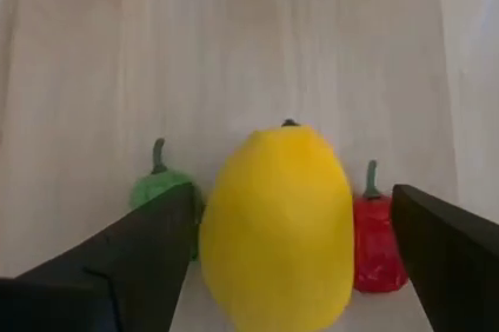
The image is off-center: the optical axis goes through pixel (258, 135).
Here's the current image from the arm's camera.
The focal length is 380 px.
(1) Measured from the gripper fingertips, where does the tiny red pepper sit? Use centimeters and the camera axes x right, y down, z forward, and give x, y, z.
Solution: (2.8, 1.4, 1.4)
(2) Using camera axes x right, y down, z forward, what displacement in centimeters would take the gripper's fingertips to the yellow lemon?
Solution: (-0.6, 0.5, -1.2)
